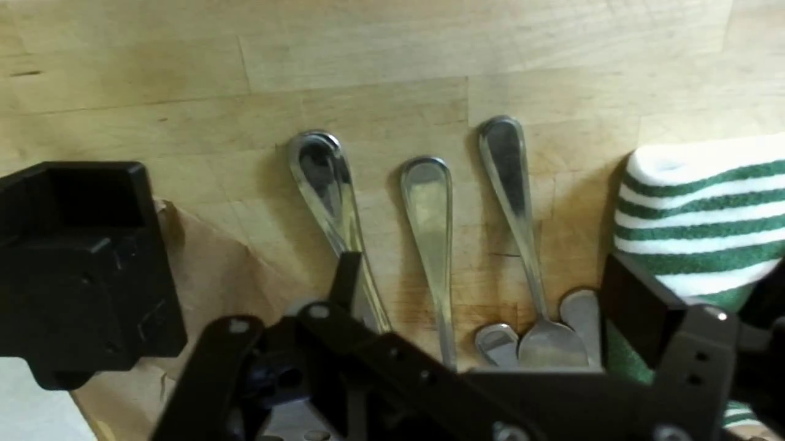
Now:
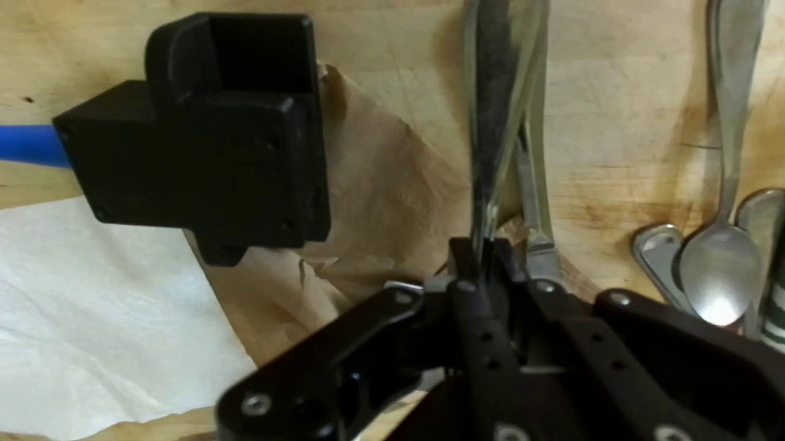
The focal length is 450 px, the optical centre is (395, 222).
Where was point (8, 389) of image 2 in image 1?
out of view
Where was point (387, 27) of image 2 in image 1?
[213, 168]
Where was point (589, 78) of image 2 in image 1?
[396, 202]
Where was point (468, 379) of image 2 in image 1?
on the gripper
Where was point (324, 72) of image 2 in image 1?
[161, 206]
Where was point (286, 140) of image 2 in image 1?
[100, 275]
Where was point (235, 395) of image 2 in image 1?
on the gripper
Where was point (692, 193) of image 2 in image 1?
[513, 295]
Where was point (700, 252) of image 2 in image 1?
[534, 347]
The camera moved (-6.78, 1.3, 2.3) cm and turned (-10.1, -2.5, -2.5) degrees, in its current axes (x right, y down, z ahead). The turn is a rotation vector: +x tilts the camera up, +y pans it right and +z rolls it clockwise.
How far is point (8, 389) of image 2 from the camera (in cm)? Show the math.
Match in image 1: out of view, so can't triangulate
Estimated depth ≈ 31.2 cm
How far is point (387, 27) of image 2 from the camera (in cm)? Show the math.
Match in image 1: (213, 168)
Lens distortion: small
With the camera's turn undone = (213, 168) rotated by (10.1, 2.5, 2.5) degrees = (233, 79)
Parallax in x = 233 - 387 = -154 px
Pixels from centre = 233 - 395 = -162 px
Depth = (focal length * move right - pixels from centre * move ahead) / parallax = (450 * (-6.78) - (-162) * 2.3) / (-154) = (-3051 - (-372.6)) / (-154) = -2678.4 / (-154) = 17.4 cm
